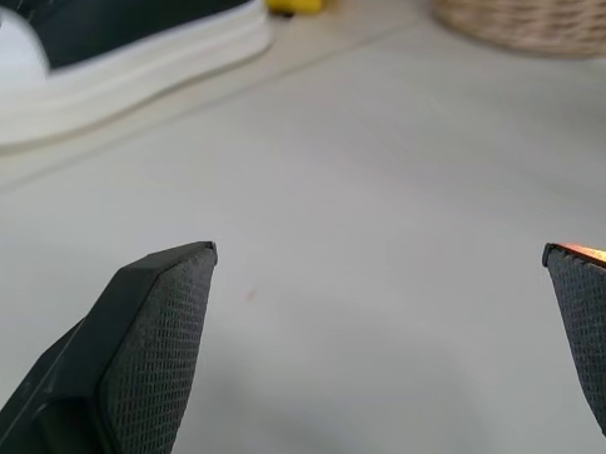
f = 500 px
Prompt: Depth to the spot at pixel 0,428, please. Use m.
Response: About 0.058 metres.

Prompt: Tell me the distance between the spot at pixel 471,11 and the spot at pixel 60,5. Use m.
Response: About 0.329 metres.

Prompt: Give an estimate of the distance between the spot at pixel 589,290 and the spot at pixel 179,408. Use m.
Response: About 0.074 metres.

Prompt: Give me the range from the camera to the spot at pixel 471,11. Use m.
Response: About 0.430 metres.

